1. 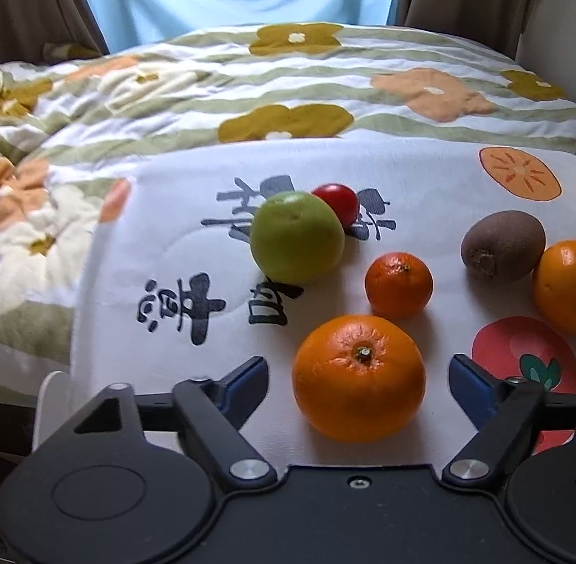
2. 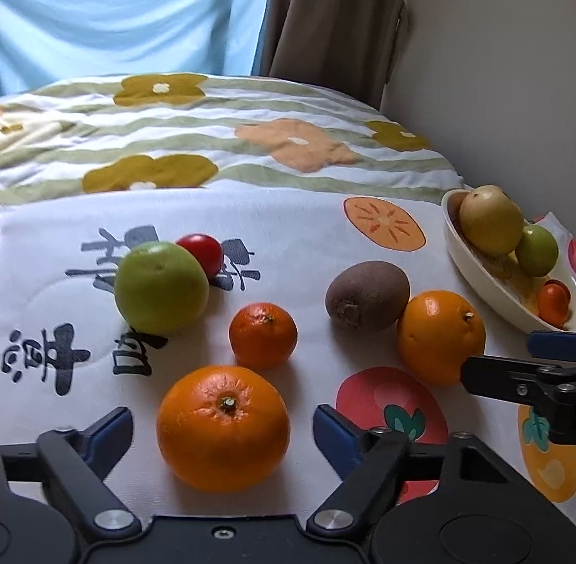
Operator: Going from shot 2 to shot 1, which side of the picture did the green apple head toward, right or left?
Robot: right
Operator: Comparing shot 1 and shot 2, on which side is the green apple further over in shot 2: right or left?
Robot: left
